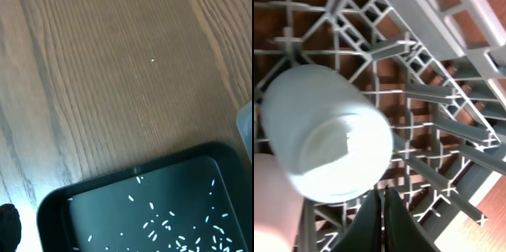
TCP lateral offset to the black tray at <53, 203> (metres; positive means right)	-0.081
forward end effector travel left to the black tray at <53, 203> (metres)	0.120
